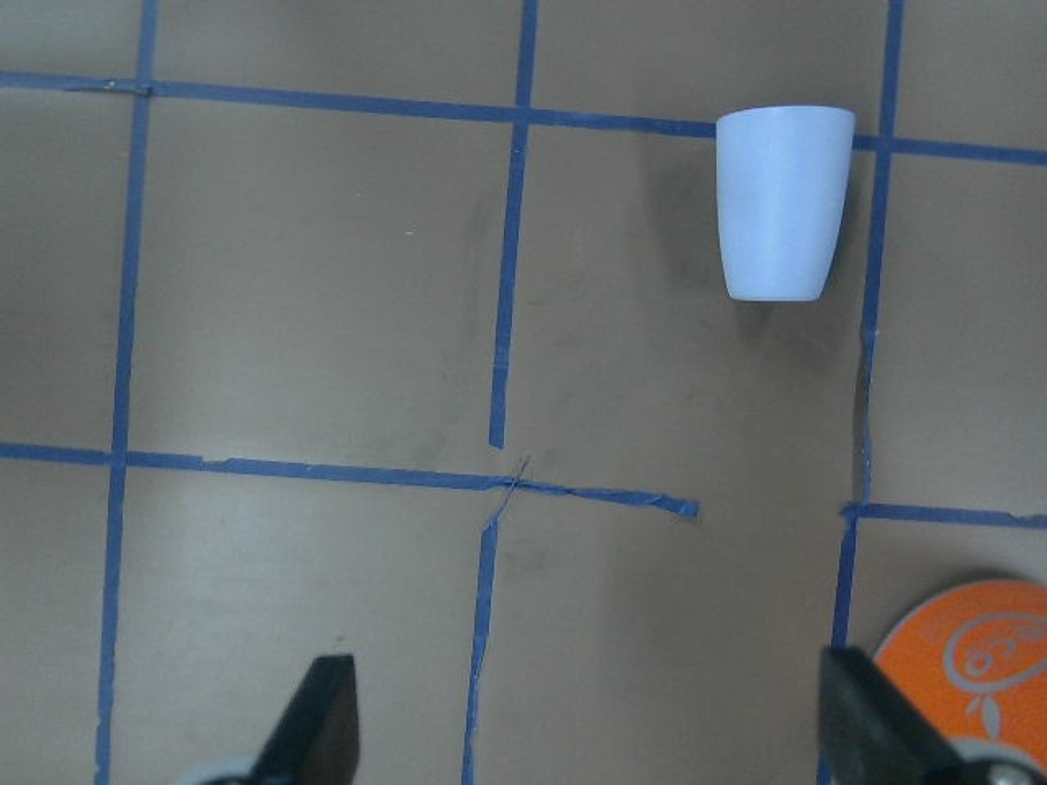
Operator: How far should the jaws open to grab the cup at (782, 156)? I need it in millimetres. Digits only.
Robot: 70
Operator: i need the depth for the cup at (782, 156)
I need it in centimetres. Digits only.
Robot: 42.5
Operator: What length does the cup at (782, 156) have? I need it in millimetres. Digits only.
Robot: 107
